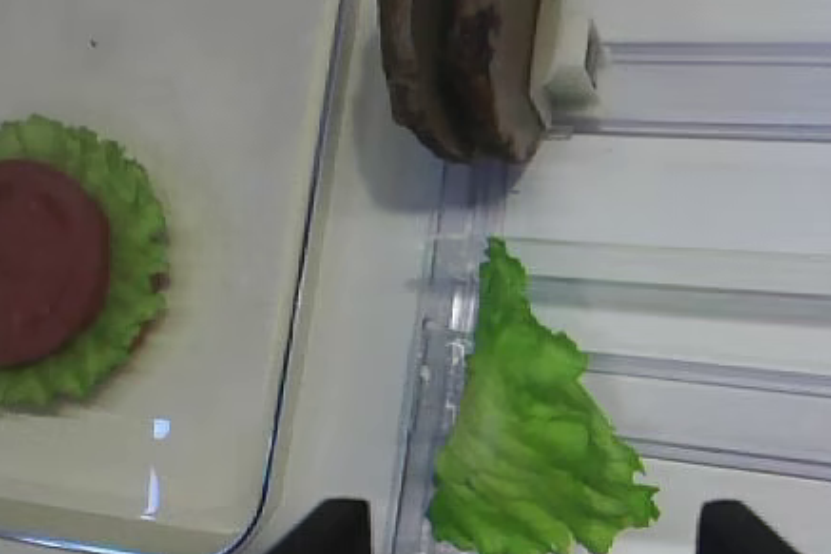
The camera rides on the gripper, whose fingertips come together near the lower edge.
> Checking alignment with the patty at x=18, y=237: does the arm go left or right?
left
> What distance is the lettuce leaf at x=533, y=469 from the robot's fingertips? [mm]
151
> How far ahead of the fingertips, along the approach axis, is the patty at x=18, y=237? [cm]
24.6
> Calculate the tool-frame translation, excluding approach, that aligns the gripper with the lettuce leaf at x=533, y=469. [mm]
1 left and 64 down
